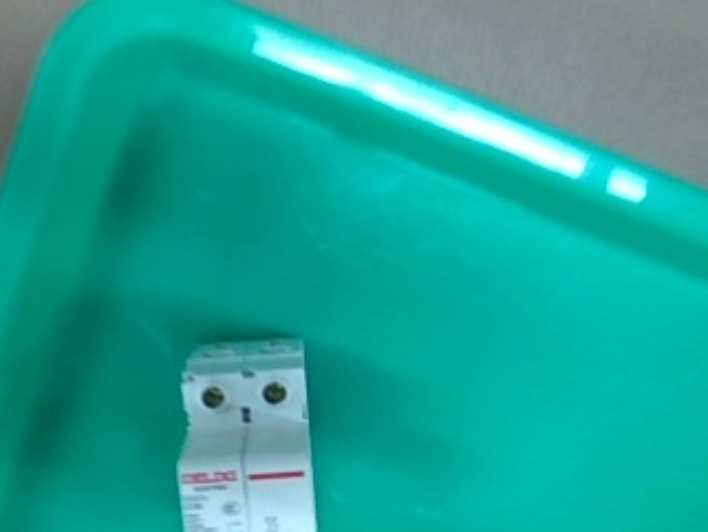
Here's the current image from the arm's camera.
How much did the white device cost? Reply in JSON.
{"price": null, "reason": "The price can't be told from the photo."}
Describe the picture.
A white two-pole electrical device, apparently a circuit breaker, lies in a shiny green plastic tray on a greyish surface.
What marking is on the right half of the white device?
It has a red horizontal line across it.
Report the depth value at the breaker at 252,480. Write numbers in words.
Twenty-three centimetres
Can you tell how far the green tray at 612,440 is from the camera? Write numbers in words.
Thirty centimetres
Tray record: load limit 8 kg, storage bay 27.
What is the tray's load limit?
The tray's load limit is 8 kg.
